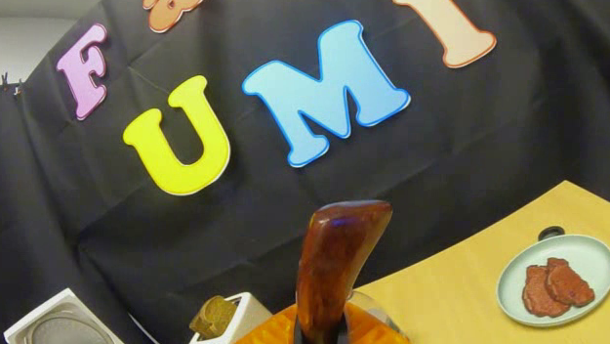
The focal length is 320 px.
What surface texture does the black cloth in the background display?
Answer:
The black cloth displays visible creases and wrinkles.
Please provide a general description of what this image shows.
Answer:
A glossy brown object extends into the foreground before a tabletop with a plate of brown items, while large colorful letters hang on a black cloth behind.
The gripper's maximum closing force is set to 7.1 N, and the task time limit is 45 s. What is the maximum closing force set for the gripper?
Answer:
7.1 N
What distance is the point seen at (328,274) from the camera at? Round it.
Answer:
The point seen at (328,274) has a depth from the camera of 9 centimeters.
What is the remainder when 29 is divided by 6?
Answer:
5
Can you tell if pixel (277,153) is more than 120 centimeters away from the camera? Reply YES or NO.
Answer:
NO.
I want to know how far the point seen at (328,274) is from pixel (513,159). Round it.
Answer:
Straight-line distance, the point seen at (328,274) to pixel (513,159): 81 centimeters.
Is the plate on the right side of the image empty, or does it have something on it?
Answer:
It has something on it.
